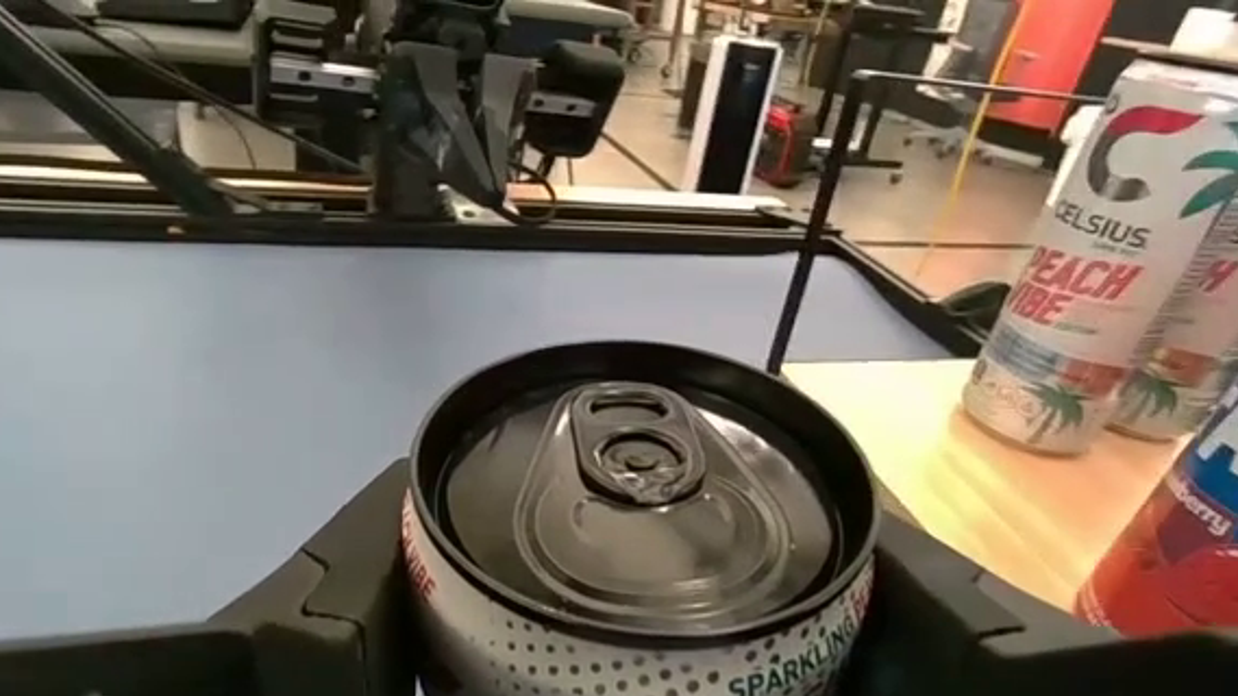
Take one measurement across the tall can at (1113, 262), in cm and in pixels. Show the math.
True span: about 15.1 cm
Endpoints: (1030, 447), (1200, 70)
Span in pixels = sqrt((1200 - 1030)^2 + (447 - 70)^2) = 414 px
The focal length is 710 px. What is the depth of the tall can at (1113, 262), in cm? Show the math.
Depth = focal length * true span / span in pixels = 710 * 15.1 / 414 = 25.9 cm
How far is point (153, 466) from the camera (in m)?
0.30
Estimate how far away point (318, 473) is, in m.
0.31
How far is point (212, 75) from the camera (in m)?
0.86
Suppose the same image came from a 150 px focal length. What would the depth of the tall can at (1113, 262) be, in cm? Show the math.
Depth = focal length * true span / span in pixels = 150 * 15.1 / 414 = 5.5 cm
